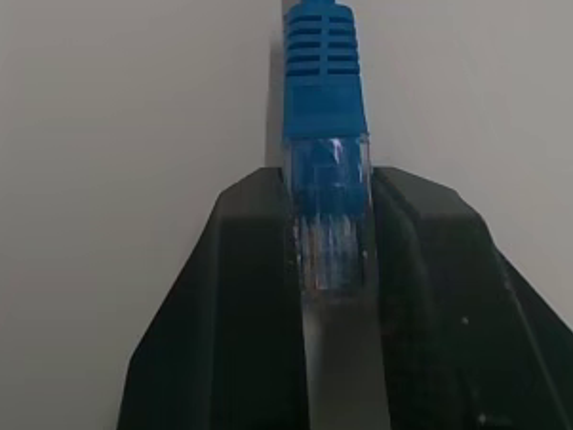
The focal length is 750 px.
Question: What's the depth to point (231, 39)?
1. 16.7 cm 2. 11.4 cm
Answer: 2

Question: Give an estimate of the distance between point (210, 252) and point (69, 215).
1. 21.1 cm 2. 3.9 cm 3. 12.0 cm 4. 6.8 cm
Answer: 2

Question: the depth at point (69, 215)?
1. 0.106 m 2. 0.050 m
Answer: 1

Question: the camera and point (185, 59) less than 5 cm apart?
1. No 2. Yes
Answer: 1

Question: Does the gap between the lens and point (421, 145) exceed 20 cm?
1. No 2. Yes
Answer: 1

